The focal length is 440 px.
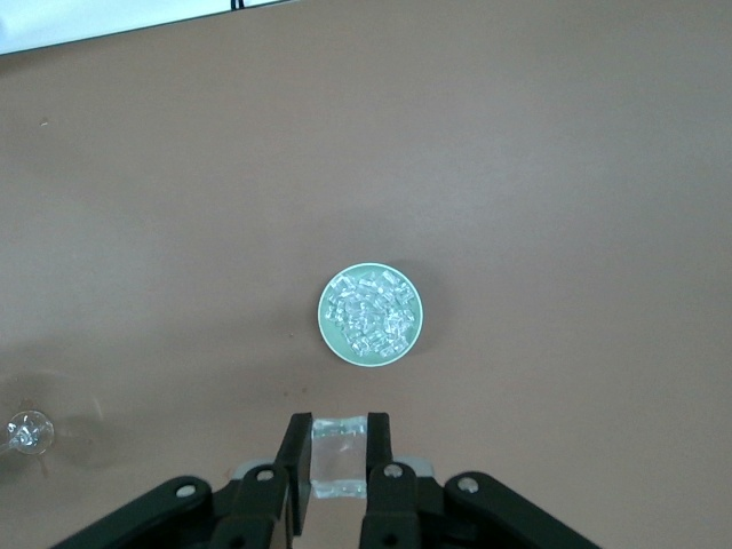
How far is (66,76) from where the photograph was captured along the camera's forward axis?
2.011 ft

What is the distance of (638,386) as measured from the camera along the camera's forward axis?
610 mm

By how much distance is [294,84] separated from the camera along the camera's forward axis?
60.0 cm

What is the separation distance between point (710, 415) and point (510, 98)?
0.518 metres

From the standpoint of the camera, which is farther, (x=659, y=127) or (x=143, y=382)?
(x=143, y=382)

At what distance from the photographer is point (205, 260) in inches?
24.56

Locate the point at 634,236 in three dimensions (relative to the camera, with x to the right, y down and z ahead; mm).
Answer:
(360, -54, 596)

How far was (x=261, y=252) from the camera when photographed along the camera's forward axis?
2.033 ft

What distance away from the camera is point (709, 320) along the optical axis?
600mm

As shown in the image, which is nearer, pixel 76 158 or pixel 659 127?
pixel 659 127

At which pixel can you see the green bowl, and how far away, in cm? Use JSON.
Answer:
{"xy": [371, 315], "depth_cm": 58.3}

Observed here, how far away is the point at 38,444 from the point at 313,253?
0.505 metres

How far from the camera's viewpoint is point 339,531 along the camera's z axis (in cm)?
64.5

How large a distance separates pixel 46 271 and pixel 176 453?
326mm

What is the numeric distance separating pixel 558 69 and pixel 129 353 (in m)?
0.717

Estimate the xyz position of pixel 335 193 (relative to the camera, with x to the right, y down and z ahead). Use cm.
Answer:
(-4.5, -11.3, 60.9)

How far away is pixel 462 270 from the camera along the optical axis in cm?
60.9
